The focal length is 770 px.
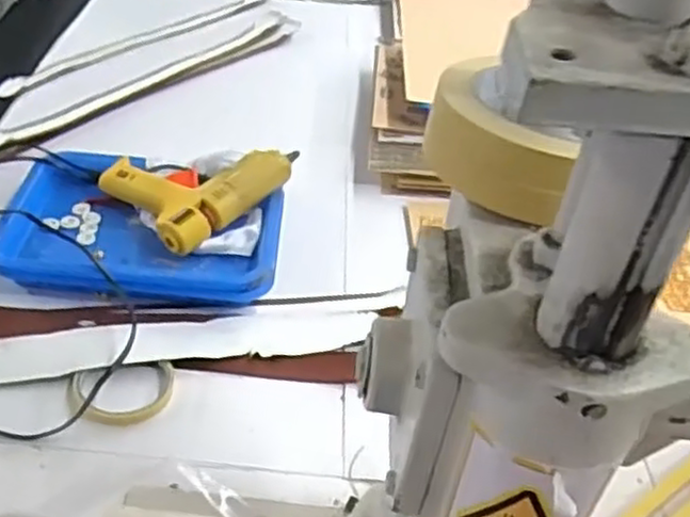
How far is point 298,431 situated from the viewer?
2.143 feet

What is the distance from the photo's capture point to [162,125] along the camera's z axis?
3.357ft

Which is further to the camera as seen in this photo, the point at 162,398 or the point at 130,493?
the point at 162,398

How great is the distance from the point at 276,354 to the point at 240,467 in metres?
0.123

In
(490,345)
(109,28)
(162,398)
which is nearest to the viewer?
(490,345)

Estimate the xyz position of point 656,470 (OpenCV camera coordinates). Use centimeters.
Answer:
(22.0, 15.3, 56.7)

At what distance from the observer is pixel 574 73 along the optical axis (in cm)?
20.3

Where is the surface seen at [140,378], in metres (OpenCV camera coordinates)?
(-0.177, 0.104, 0.642)

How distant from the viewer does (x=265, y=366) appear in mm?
680

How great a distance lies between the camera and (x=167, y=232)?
75.6 centimetres

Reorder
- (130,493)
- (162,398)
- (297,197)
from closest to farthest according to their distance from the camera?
1. (130,493)
2. (162,398)
3. (297,197)

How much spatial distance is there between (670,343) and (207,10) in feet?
3.897

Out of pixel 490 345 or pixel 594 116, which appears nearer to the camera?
pixel 594 116

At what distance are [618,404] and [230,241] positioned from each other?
1.852 ft

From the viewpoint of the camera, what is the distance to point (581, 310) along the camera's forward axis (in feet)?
0.809

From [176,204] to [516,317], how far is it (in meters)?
0.552

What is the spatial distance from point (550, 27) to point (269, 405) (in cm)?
49.0

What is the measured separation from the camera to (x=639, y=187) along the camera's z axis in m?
0.221

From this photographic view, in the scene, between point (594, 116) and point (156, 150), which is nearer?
point (594, 116)

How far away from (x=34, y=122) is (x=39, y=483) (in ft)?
1.808

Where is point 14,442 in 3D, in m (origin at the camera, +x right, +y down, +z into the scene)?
(-0.268, 0.149, 0.586)

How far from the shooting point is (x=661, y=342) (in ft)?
0.884

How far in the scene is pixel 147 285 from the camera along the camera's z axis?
0.706m
